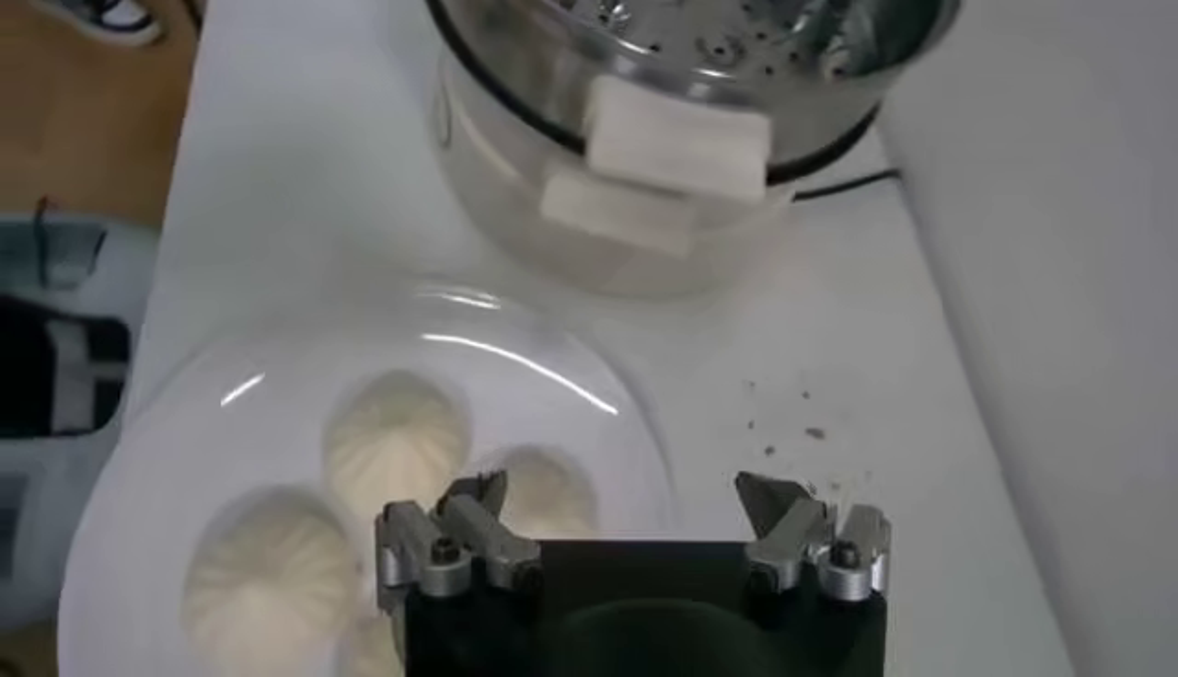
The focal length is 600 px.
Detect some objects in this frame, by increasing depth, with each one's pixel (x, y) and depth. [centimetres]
- white steamed bun: [280, 584], 28.6 cm
- white steamed bun: [402, 438], 32.8 cm
- white plate: [249, 414], 35.0 cm
- white steamed bun: [547, 497], 37.5 cm

